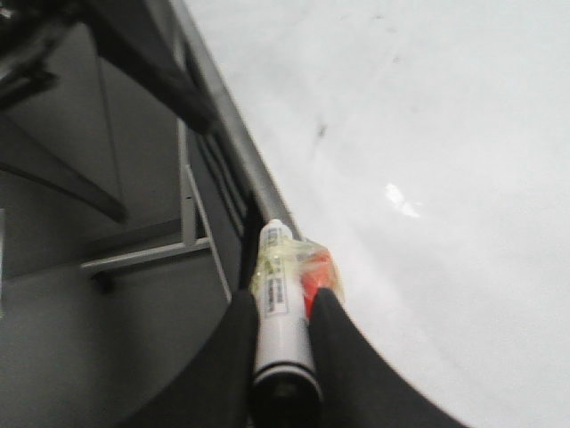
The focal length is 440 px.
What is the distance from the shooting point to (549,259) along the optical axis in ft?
0.727

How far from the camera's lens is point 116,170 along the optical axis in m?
1.064

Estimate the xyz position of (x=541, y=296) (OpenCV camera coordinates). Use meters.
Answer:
(0.128, 0.046, 0.218)

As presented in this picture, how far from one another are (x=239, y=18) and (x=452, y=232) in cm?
36.6

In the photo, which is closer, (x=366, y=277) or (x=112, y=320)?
(x=366, y=277)

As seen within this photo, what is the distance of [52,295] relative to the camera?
1232mm

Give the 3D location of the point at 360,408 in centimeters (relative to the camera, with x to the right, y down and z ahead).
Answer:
(1.6, 4.3, 9.2)

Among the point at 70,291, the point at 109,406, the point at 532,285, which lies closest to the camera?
the point at 532,285

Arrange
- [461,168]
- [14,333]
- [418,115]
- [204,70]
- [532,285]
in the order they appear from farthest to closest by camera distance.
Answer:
[14,333] > [204,70] > [418,115] > [461,168] > [532,285]

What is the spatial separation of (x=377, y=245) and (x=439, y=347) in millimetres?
72

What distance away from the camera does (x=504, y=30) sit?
282 millimetres

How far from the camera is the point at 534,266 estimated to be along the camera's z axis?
0.738 feet

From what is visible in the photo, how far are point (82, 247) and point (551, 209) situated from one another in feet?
4.029

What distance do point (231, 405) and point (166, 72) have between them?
0.125 m

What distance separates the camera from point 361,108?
0.336 meters

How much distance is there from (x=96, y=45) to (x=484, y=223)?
21.3 centimetres

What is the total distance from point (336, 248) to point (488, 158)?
0.111 metres

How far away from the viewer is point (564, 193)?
228 mm

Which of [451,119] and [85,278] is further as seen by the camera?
[85,278]

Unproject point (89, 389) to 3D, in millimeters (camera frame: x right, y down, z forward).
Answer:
(-470, 451, 1078)

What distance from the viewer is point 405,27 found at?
33.6 centimetres

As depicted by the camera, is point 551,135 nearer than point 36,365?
Yes

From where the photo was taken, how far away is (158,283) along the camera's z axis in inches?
51.25
